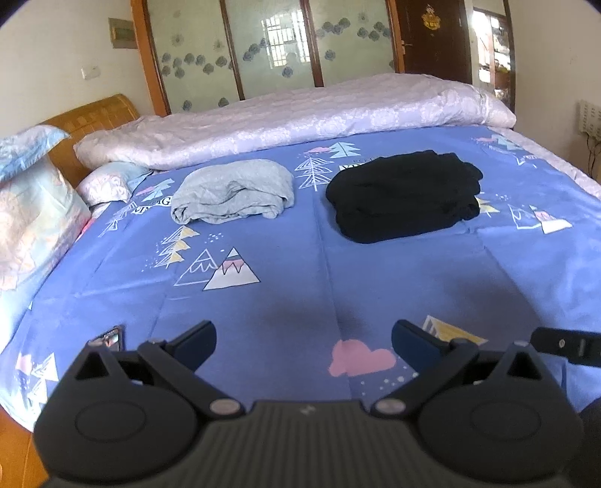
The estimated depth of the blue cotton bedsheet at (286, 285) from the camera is 377 millimetres.
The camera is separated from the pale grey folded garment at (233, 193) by 545 millimetres.
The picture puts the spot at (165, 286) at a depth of 417 millimetres.
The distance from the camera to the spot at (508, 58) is 1661 millimetres.
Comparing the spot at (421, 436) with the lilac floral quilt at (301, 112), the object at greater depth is the lilac floral quilt at (301, 112).
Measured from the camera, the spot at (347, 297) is 342 millimetres away.
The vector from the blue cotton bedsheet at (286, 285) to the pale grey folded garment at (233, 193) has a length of 268 millimetres.
